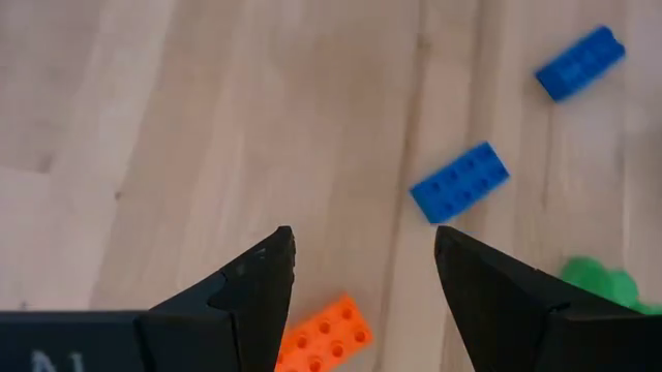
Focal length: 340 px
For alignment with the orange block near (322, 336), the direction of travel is left.
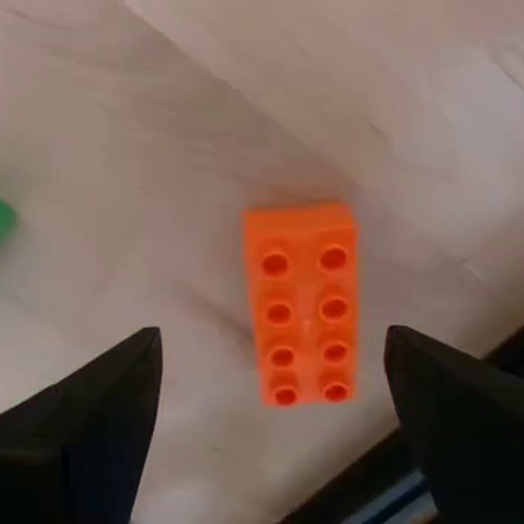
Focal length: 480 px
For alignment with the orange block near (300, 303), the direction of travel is right.
